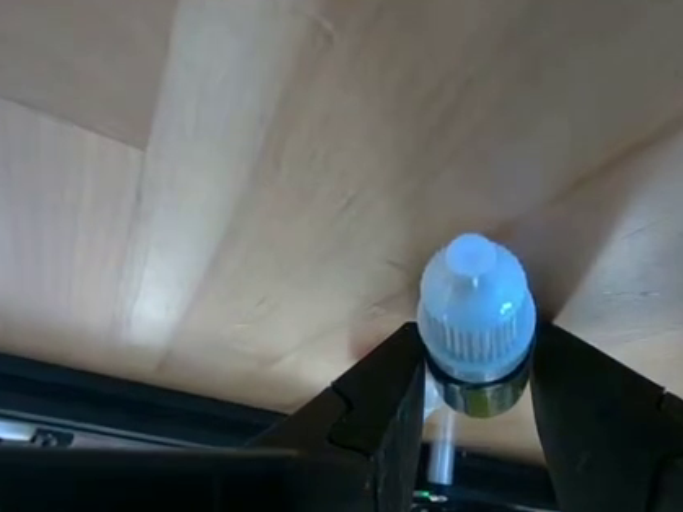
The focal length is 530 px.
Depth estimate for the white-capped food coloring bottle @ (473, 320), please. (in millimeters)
79 mm
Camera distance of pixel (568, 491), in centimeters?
8.1 cm
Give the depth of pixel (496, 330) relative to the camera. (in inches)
3.1 in
